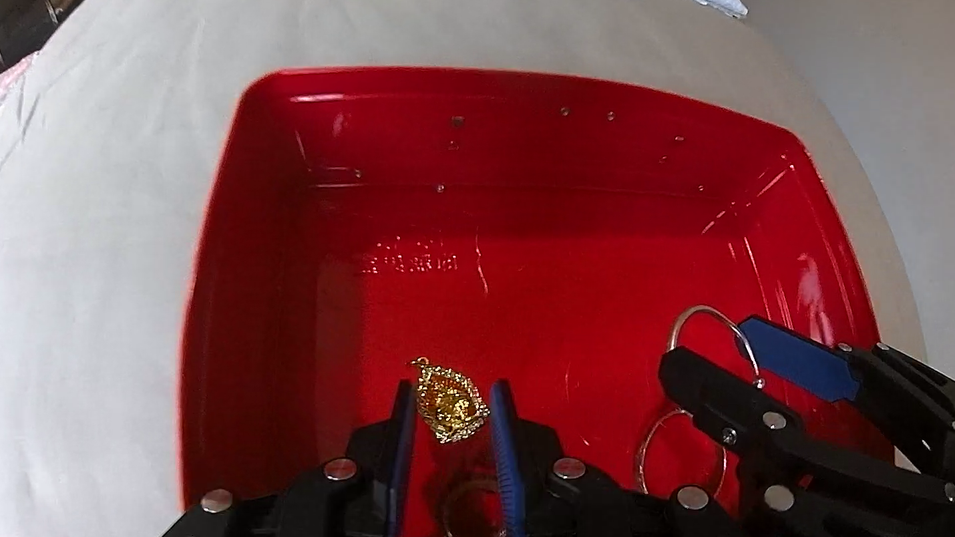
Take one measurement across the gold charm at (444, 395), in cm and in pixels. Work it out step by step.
Real span: about 3.4 cm
Opposite edges: (419, 358), (470, 434)
Apparent span = sqrt((470 - 419)^2 + (434 - 358)^2) = 92 px
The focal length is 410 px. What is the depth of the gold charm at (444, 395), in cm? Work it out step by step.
Distance from the camera = focal length * real span / apparent span = 410 * 3.4 / 92 = 15.2 cm
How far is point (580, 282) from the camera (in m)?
0.171
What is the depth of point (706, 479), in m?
0.141
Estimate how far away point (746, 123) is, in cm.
14.1
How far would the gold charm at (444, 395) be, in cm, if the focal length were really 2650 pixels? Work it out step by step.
Distance from the camera = focal length * real span / apparent span = 2650 * 3.4 / 92 = 97.9 cm
